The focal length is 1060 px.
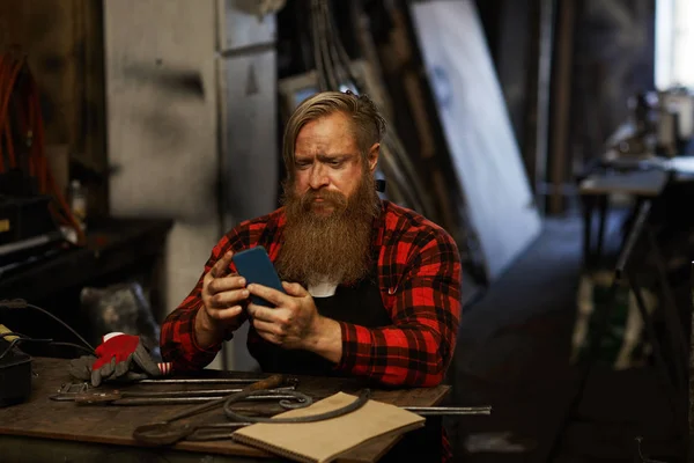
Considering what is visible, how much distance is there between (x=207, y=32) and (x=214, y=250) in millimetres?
1984

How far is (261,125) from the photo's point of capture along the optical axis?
5164 millimetres

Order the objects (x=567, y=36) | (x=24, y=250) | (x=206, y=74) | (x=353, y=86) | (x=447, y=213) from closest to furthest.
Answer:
(x=24, y=250) < (x=206, y=74) < (x=353, y=86) < (x=447, y=213) < (x=567, y=36)

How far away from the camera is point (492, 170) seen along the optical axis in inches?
350

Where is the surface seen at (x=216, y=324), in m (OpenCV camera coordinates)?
(-0.33, 0.24, 2.70)

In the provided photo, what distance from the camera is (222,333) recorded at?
2.76 m

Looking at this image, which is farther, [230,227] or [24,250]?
[230,227]

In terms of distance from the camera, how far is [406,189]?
19.3 ft

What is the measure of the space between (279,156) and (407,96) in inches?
94.8

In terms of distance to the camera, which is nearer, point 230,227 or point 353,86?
point 230,227

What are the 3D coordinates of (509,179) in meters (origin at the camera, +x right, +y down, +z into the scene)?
(1.44, -0.46, 9.34)

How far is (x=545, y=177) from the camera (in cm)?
1136

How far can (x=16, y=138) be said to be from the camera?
452cm

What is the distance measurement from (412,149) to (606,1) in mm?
4661

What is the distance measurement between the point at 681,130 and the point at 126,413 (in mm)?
6411

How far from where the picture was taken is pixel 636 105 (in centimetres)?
875

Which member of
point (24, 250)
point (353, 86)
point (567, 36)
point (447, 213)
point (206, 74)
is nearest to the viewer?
point (24, 250)

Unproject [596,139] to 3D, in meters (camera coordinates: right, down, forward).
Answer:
(2.75, -1.01, 11.65)

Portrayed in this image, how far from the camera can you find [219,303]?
101 inches

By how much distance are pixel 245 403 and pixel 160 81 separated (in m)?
2.73

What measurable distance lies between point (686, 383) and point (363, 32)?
3.68 meters

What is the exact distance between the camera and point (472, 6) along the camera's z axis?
9.67 m

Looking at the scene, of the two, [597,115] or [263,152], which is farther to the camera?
[597,115]
